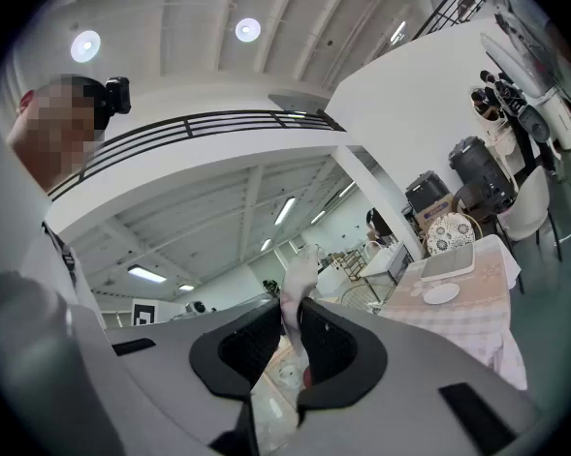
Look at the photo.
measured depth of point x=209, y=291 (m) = 4.3
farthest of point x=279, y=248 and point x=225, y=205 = point x=279, y=248
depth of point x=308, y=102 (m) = 4.4
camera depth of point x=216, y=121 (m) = 1.7
